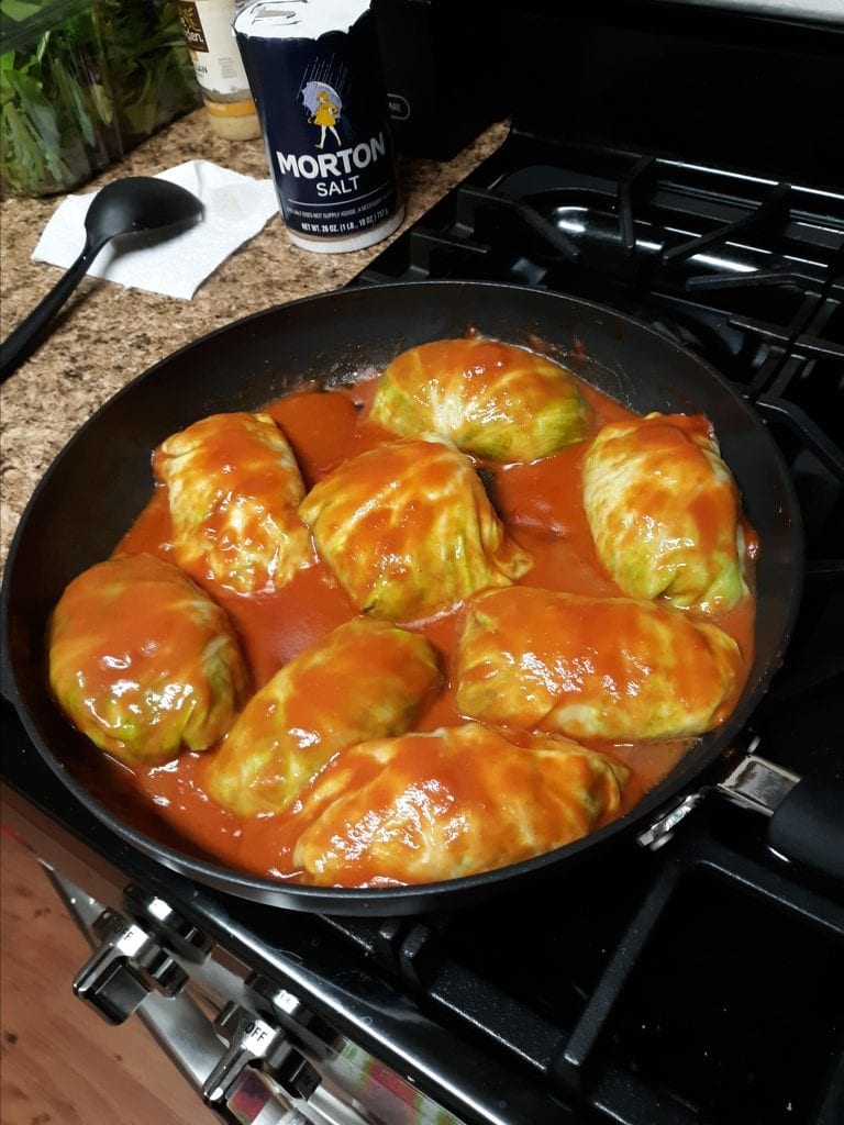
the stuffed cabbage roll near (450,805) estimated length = 123mm
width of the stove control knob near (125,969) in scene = 40mm
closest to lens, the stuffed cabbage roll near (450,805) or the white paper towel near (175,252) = The stuffed cabbage roll
